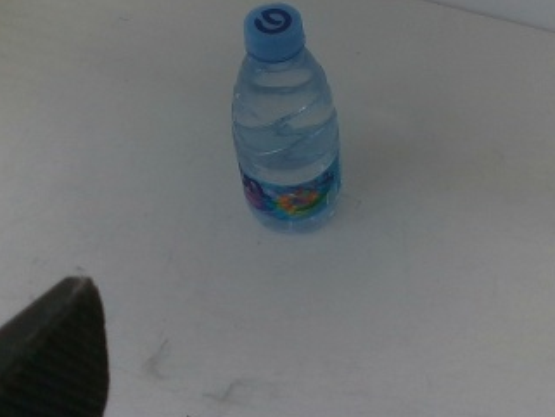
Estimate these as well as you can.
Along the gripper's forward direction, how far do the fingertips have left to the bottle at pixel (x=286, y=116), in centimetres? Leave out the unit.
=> 30.9
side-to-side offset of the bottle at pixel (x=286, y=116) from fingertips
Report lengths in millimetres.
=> left 15
